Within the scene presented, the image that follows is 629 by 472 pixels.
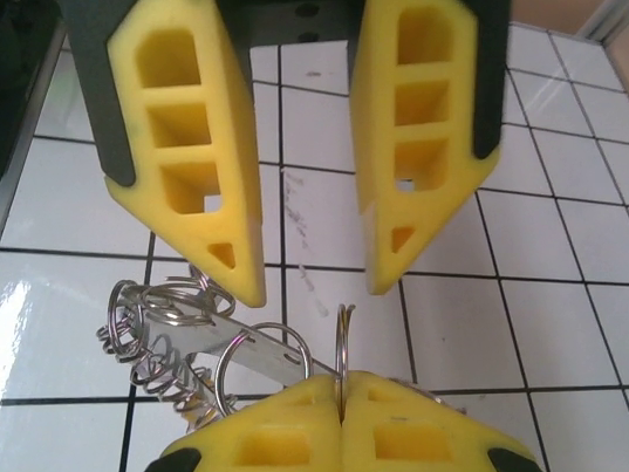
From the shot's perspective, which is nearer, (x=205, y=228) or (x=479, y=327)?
(x=205, y=228)

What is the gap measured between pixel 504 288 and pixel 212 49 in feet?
1.284

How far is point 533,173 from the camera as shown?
19.71 inches

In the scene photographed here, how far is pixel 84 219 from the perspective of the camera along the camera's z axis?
1.140 ft

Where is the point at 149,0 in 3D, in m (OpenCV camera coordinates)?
(-0.029, -0.041, 0.081)

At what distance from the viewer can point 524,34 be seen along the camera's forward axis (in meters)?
0.639

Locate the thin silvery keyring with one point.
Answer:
(341, 336)

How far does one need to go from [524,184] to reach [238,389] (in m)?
0.363

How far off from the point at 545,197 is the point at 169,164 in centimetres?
48.7

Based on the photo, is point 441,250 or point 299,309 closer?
point 299,309

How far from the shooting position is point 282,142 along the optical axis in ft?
1.413

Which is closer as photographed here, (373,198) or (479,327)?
(373,198)

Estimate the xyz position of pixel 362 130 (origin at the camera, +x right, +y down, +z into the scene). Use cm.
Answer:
(1.1, -2.4, 10.3)

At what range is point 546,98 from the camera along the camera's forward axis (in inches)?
22.72

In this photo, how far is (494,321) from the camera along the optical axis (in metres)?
0.395

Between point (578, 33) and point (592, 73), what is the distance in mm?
140

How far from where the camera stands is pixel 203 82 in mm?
85

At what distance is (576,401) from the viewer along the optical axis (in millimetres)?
378
